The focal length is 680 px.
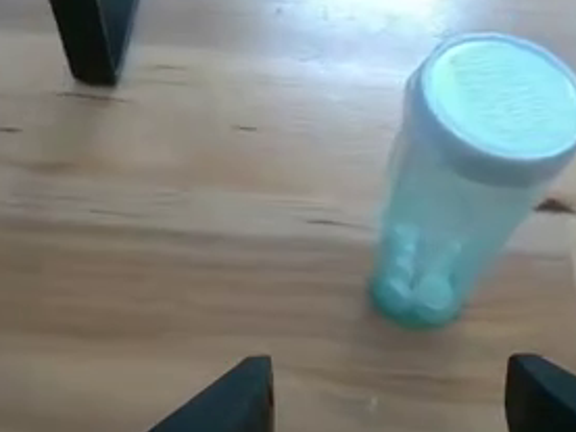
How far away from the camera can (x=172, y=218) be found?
16.1cm

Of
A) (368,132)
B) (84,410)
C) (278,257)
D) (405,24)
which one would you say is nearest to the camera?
(84,410)

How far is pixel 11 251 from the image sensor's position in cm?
15.4

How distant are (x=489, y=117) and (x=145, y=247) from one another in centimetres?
8.7

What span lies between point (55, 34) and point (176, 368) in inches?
4.09

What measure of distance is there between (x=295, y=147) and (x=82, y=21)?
0.190 feet

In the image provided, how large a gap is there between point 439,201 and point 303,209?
5.9 centimetres

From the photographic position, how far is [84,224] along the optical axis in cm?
15.9

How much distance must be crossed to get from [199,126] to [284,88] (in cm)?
2.6

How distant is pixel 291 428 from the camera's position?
13.4 cm

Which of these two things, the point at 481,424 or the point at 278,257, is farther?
the point at 278,257

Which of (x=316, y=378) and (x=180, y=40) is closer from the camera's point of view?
(x=316, y=378)

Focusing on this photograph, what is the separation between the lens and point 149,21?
0.198 m

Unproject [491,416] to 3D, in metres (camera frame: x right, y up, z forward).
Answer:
(0.043, -0.042, 0.138)

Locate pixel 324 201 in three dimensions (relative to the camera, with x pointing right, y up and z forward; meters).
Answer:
(0.009, 0.003, 0.167)

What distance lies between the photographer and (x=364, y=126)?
0.181m

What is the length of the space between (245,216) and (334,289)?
0.028 metres

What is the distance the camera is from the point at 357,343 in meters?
0.146

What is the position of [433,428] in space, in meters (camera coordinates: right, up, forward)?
(0.030, -0.044, 0.136)

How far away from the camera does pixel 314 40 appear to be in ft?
0.652

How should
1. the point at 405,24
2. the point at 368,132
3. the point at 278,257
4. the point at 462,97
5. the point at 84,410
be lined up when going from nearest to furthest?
the point at 462,97 < the point at 84,410 < the point at 278,257 < the point at 368,132 < the point at 405,24

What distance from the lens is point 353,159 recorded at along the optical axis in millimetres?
175

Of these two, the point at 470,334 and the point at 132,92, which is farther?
the point at 132,92
